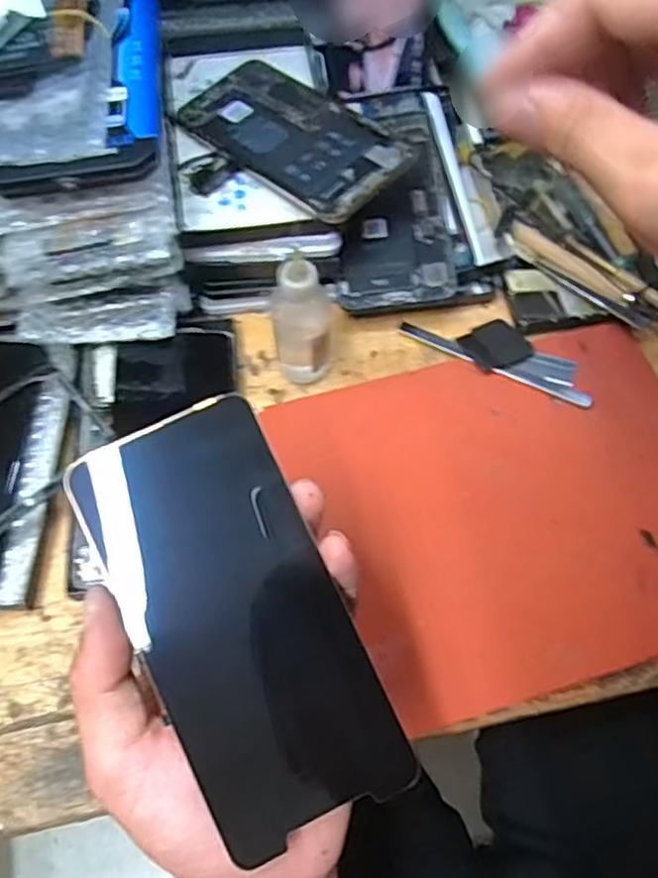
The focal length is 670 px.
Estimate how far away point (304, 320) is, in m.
0.376
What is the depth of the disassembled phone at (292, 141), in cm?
43.1
